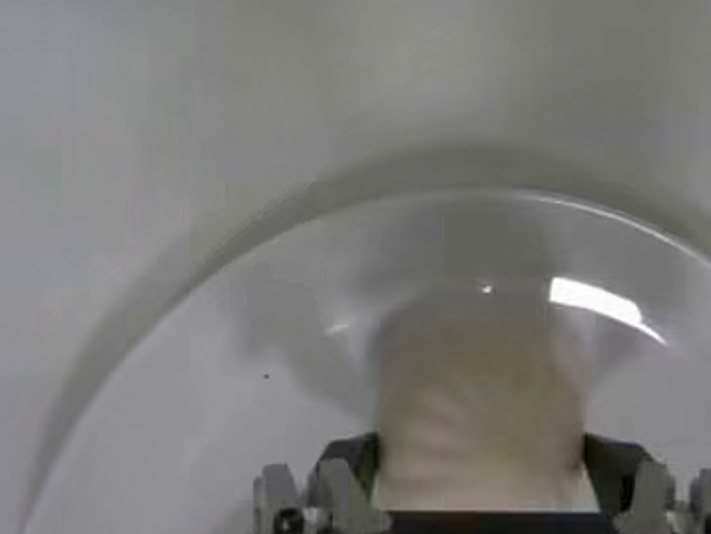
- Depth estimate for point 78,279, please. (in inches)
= 9.9
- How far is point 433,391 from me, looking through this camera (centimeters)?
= 25.4
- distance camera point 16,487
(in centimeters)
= 24.7
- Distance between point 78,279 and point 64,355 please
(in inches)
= 1.1
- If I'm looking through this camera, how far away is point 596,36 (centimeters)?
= 25.5
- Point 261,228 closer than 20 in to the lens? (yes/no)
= yes
